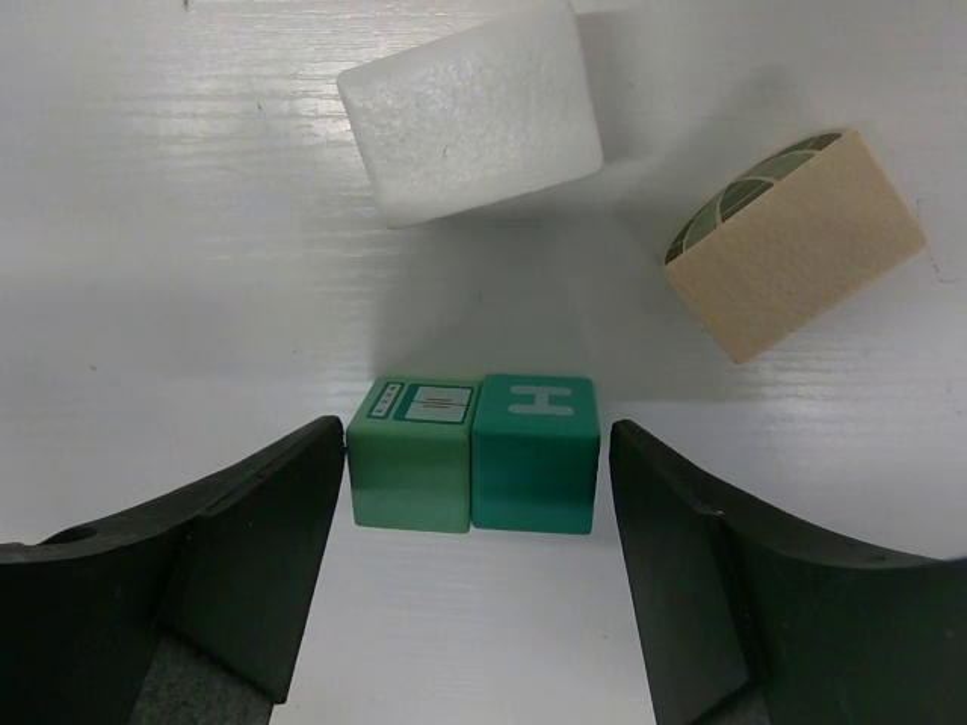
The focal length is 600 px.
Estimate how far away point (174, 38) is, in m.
0.13
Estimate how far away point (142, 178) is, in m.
0.15
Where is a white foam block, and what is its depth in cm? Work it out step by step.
Pixel: (472, 120)
Edge pixels: (361, 155), (587, 82)
Size in pixels = sqrt((587 - 361)**2 + (155 - 82)**2) = 237 px
True size ~ 4.4 cm
Depth = focal length * true size / size in pixels = 600 * 4.4 / 237 = 11.1 cm
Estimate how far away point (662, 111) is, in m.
0.13
